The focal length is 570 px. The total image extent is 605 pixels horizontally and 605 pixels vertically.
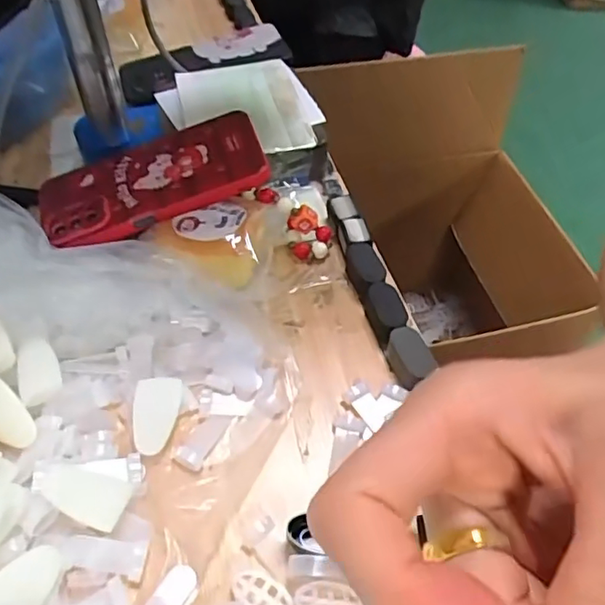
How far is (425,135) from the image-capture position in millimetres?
936

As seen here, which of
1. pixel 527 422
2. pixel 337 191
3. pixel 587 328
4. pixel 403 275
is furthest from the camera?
pixel 403 275

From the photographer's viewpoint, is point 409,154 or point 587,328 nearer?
point 587,328

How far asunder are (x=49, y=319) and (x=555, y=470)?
28.7 cm

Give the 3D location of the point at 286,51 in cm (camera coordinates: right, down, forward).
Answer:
(-1.6, -24.3, 54.7)

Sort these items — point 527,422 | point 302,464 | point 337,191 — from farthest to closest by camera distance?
point 337,191 > point 302,464 > point 527,422

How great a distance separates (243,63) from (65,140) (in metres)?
0.172

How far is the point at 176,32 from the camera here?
0.607m

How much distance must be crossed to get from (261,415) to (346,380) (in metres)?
0.056

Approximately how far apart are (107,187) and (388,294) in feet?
0.689

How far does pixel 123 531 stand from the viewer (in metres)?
0.282

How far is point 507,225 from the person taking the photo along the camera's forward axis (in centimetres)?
94.8

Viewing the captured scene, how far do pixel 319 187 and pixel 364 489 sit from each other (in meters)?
0.362

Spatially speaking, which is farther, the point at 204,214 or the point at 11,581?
the point at 204,214

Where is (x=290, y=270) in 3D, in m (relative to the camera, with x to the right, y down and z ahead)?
(-0.009, -0.023, 0.403)

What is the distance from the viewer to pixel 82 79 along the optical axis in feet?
1.330

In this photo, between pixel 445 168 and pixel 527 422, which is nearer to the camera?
pixel 527 422

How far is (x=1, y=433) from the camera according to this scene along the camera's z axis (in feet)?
0.977

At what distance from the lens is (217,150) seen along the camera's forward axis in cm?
39.6

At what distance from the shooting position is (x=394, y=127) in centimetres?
90.3

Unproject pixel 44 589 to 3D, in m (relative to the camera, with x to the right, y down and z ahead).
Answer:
(-0.114, 0.127, 0.252)

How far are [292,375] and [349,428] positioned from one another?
48 mm

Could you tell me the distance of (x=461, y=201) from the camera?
1.068 metres
